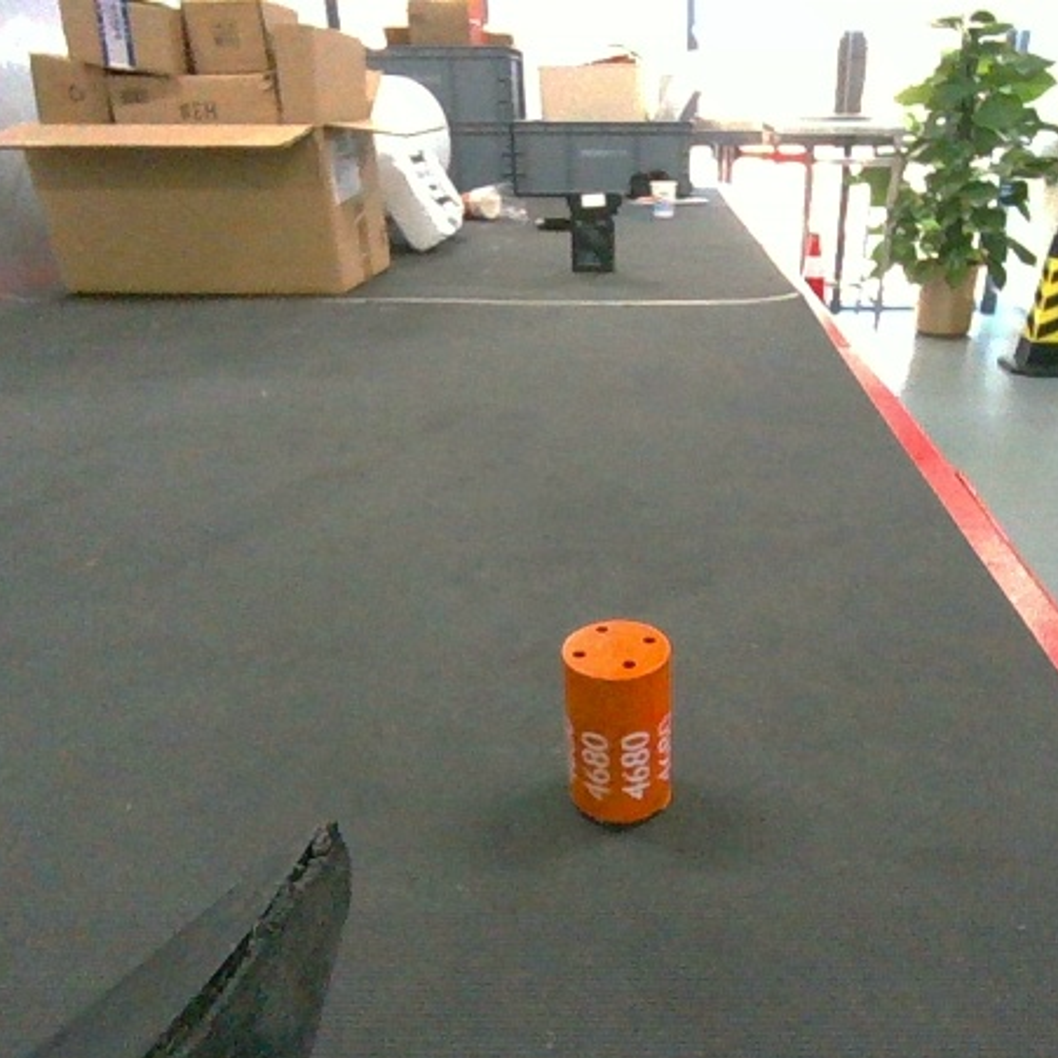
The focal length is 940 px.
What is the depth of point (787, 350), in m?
1.157
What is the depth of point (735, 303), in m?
1.416
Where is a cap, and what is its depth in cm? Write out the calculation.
Position in the image: (618, 721)
Opposite edges: (616, 620), (616, 824)
Apparent size = 824 - 620 = 204 px
Actual size: about 8.7 cm
Depth = focal length * actual size / apparent size = 940 * 8.7 / 204 = 40.1 cm
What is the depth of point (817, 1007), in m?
0.323
